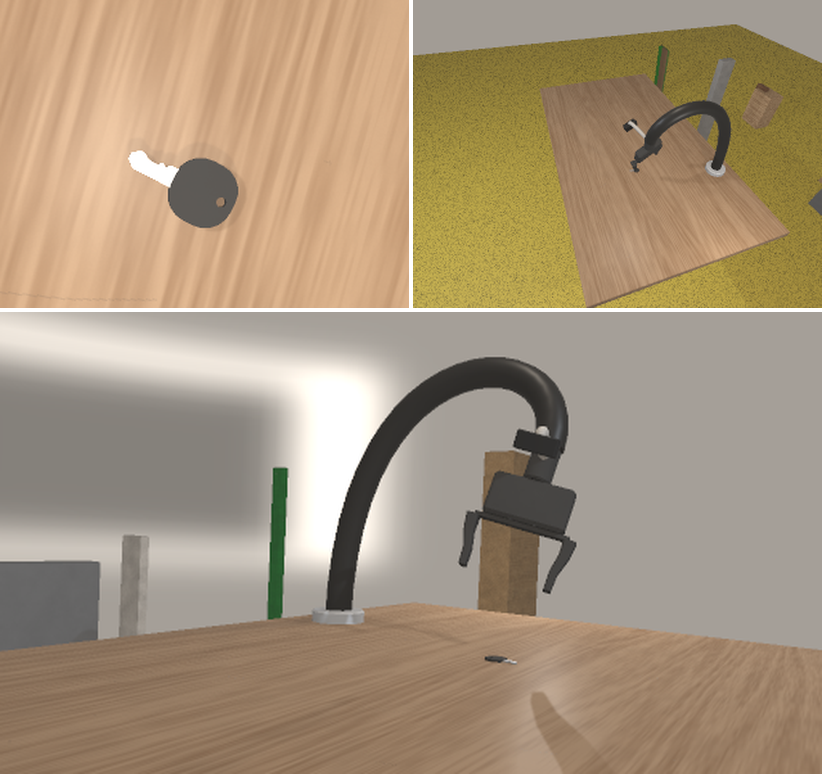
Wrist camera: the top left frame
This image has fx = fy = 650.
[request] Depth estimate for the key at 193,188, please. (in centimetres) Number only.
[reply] 26
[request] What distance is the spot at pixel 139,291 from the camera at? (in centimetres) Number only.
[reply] 26
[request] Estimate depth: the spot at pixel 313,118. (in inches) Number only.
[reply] 11
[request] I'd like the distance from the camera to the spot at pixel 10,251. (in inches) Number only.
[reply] 10
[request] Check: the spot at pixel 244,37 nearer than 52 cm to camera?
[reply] Yes.
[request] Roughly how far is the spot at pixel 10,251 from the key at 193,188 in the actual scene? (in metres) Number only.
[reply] 0.07
